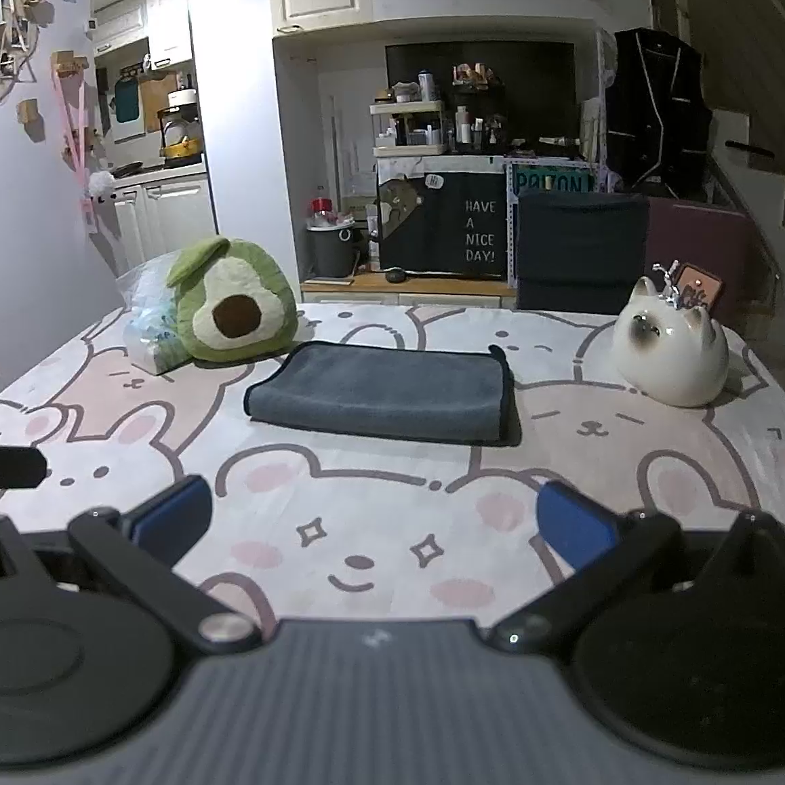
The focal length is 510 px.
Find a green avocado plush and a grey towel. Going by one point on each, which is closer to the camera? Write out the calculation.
Green avocado plush: pixel (234, 299), depth ≈ 69.1 cm
Grey towel: pixel (329, 388), depth ≈ 61.5 cm
Comparison: 61.5 < 69.1
Closer: grey towel
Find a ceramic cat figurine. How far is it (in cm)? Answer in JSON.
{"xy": [668, 351], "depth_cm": 51.9}
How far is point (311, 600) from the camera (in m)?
0.357
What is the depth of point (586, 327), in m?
0.737
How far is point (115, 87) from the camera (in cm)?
267.1
